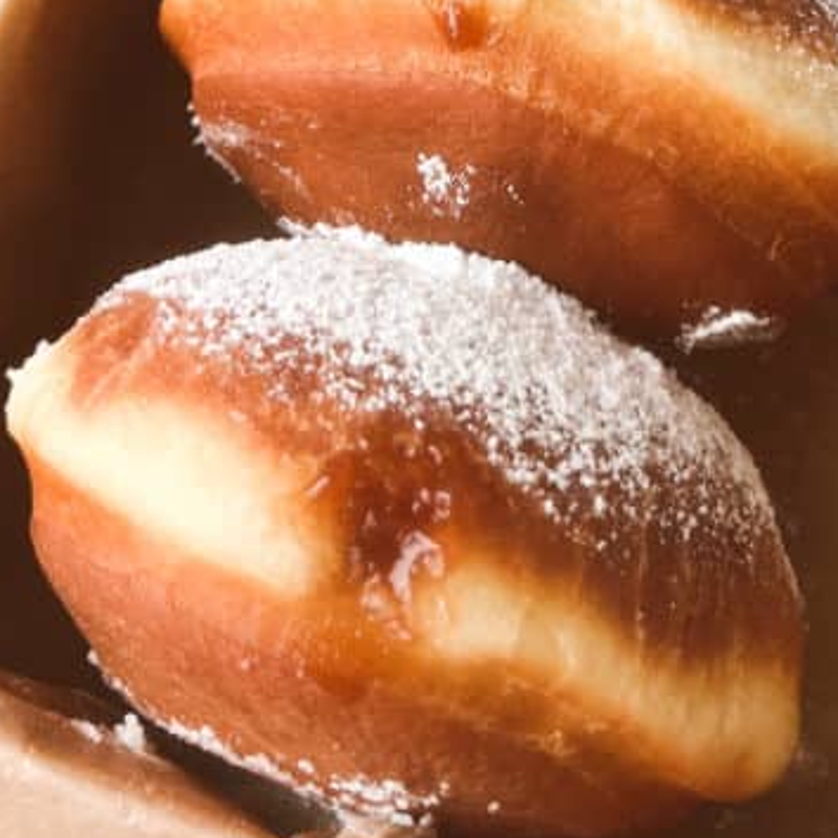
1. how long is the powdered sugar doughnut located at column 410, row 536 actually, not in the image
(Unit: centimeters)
8.8 cm, roughly.
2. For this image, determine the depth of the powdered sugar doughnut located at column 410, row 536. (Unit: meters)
Looks like 0.348 m.
